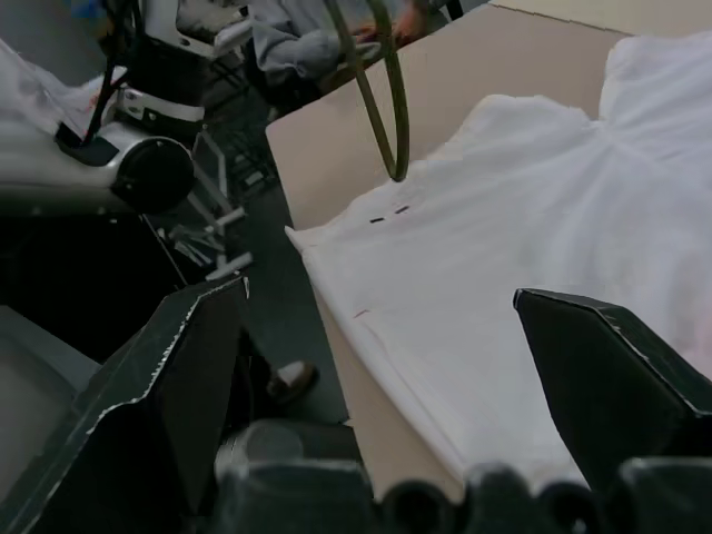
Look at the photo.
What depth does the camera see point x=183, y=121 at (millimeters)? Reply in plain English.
About 365 millimetres from the camera.

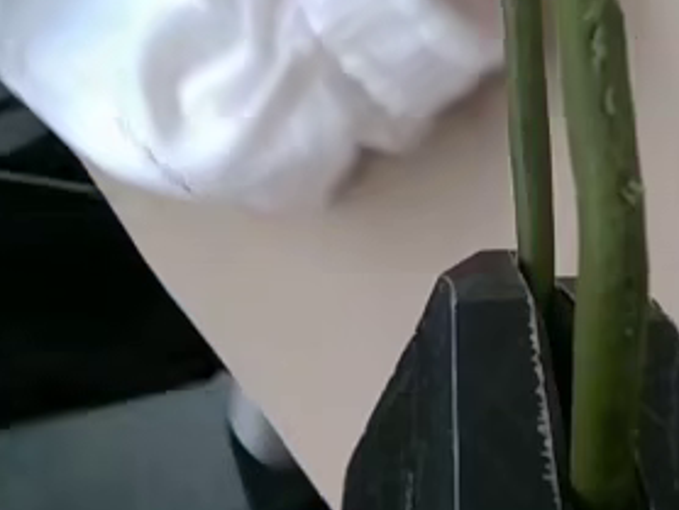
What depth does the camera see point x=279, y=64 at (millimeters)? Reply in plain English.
About 191 millimetres from the camera.

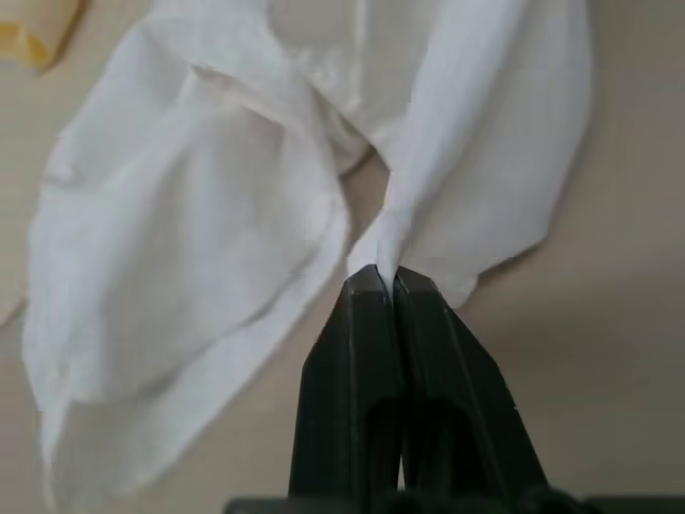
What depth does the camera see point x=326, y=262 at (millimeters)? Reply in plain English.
About 163 millimetres from the camera.

